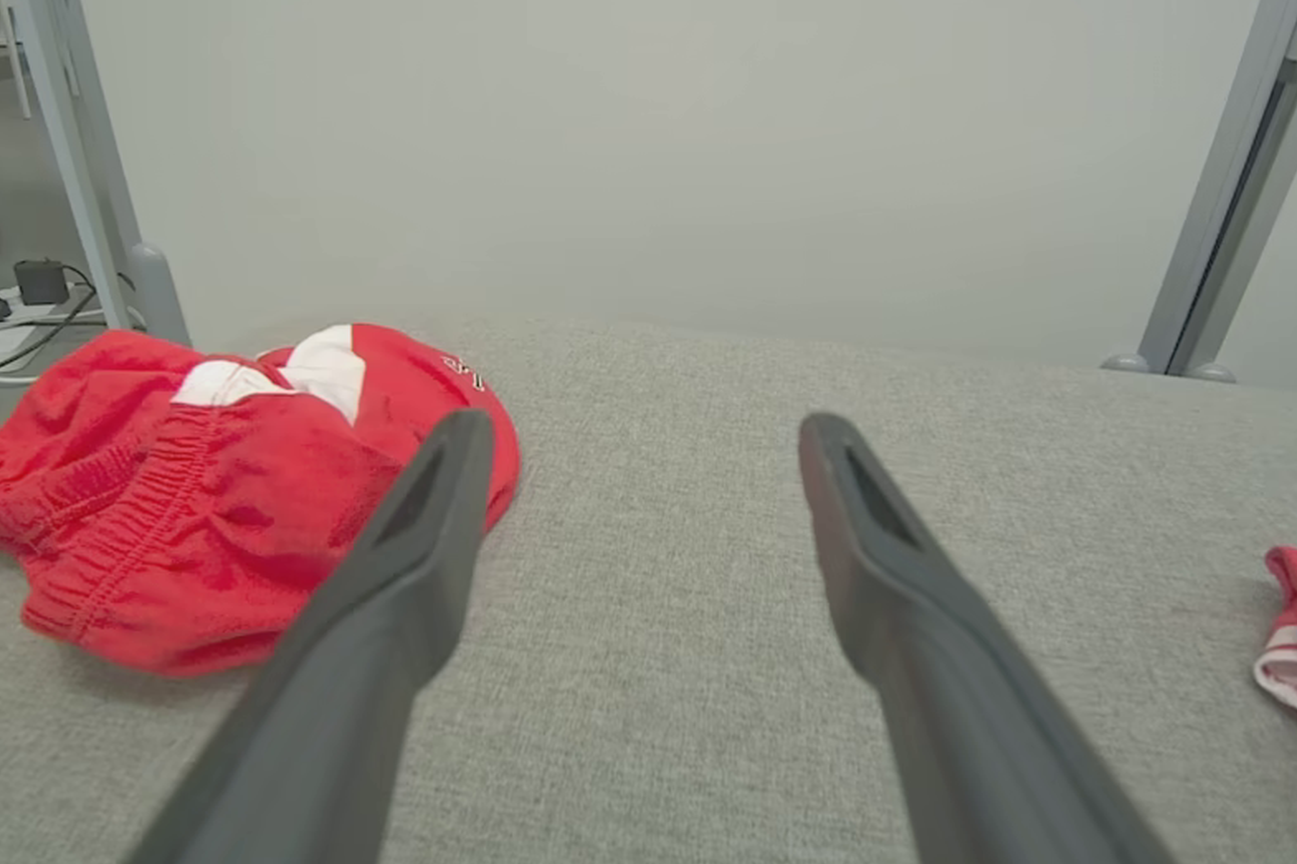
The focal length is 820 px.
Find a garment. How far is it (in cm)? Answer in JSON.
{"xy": [182, 473], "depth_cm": 22.7}
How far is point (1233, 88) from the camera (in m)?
0.589
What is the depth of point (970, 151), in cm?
64.7
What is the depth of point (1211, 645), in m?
0.240
